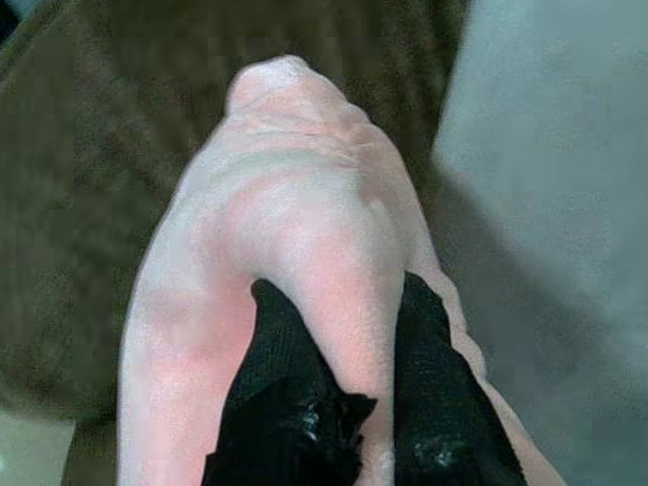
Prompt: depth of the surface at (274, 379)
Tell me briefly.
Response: Looks like 2.5 inches.

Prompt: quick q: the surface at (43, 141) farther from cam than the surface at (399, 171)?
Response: yes

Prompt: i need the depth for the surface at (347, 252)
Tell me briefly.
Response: Roughly 2.7 inches.

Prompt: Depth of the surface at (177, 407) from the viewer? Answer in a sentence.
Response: I'd say 4.7 inches.

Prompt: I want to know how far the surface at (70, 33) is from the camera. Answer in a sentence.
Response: Its depth is about 16.9 inches.

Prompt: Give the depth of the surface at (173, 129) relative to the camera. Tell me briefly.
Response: Roughly 17.4 inches.

